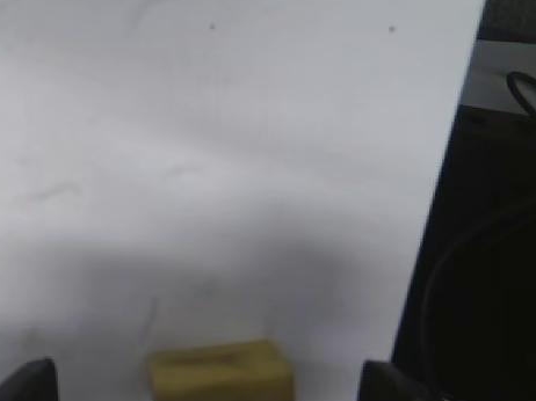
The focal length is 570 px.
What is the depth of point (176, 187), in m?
0.136
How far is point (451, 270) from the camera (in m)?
0.330
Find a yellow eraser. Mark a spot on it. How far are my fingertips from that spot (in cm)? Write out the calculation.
Where the fingertips would meet: pixel (204, 398), depth ≈ 12.0 cm
Yellow eraser: pixel (221, 386), depth ≈ 13.1 cm
Ahead = object depth − fingertip depth = 13.1 − 12.0 = 1.1 cm
Right of the fingertips ≈ 0.4 cm
Down from the fingertips ≈ 0.0 cm
Straight-line distance = √(ahead² + right² + down²) = √(1.1² + 0.4² + 0.0²) = 1.2 cm
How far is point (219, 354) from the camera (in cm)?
14.1
